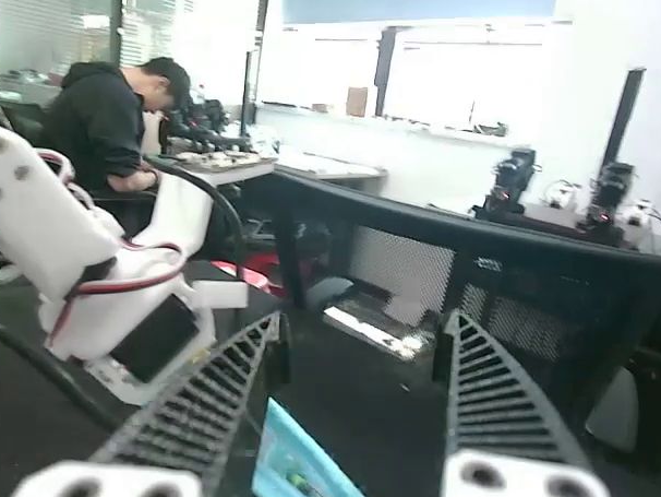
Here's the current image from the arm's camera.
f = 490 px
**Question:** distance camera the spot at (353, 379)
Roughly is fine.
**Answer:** 53 cm

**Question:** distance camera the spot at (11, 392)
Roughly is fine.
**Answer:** 45 cm

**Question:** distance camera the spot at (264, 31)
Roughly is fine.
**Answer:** 287 cm

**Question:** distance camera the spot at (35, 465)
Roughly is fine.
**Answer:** 37 cm

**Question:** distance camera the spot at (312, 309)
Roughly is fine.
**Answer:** 68 cm

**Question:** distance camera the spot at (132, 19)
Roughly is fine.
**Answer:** 256 cm

